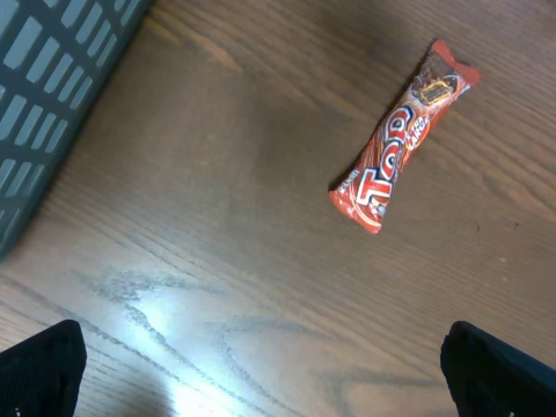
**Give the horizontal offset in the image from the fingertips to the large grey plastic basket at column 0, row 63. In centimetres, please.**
left: 12.3

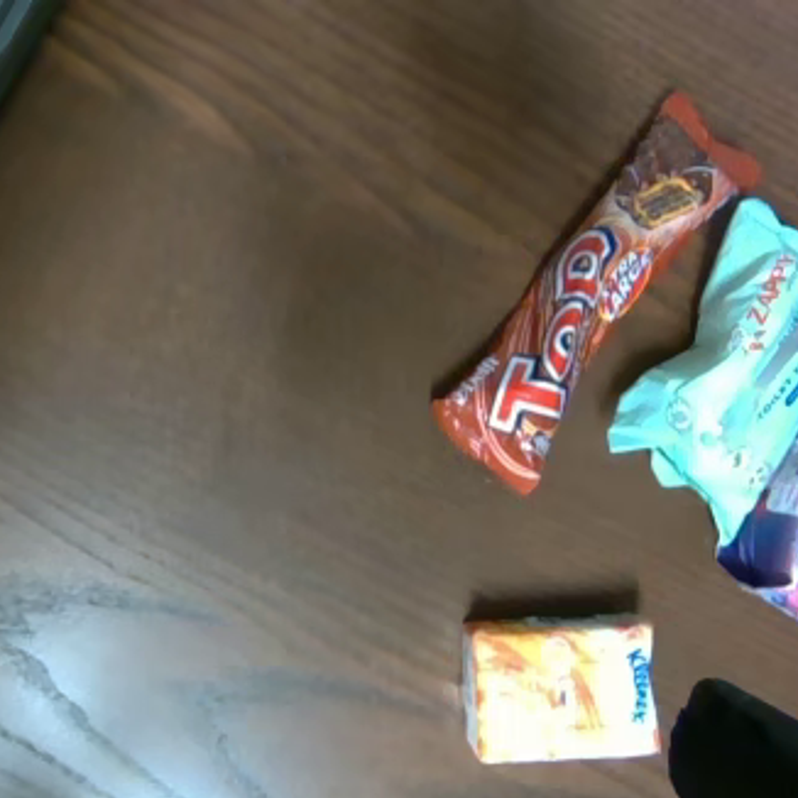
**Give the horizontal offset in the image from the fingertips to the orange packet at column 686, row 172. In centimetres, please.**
right: 16.1

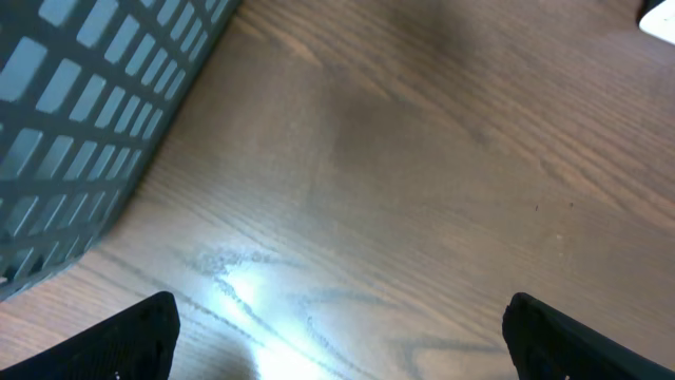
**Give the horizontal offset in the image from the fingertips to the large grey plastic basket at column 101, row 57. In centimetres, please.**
left: 12.3

